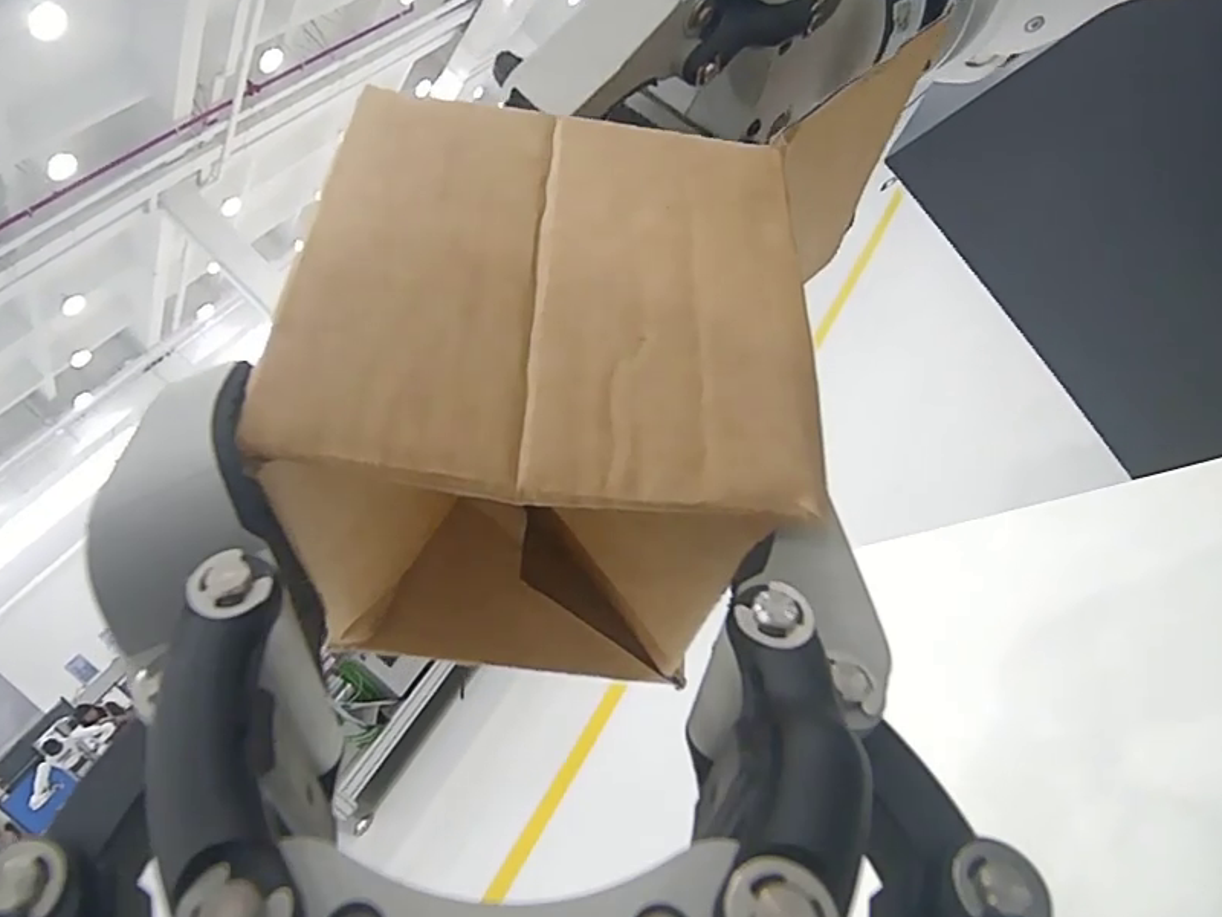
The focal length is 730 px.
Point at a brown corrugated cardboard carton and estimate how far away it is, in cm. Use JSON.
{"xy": [532, 411], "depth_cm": 10.6}
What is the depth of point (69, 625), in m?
6.309
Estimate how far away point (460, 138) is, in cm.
13.4
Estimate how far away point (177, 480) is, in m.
0.096
